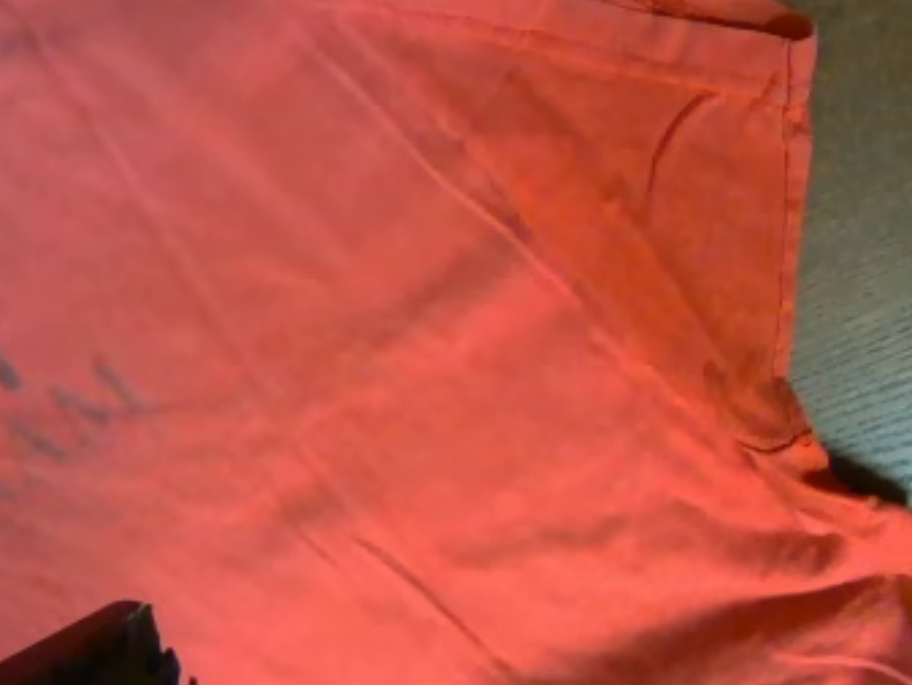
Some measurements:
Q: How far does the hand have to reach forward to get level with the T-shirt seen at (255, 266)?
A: 18.8 centimeters.
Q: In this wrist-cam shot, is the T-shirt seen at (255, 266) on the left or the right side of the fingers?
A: Left.
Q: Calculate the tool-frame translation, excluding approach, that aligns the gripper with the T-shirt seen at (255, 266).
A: Left by 10.0 centimeters and down by 2.6 centimeters.
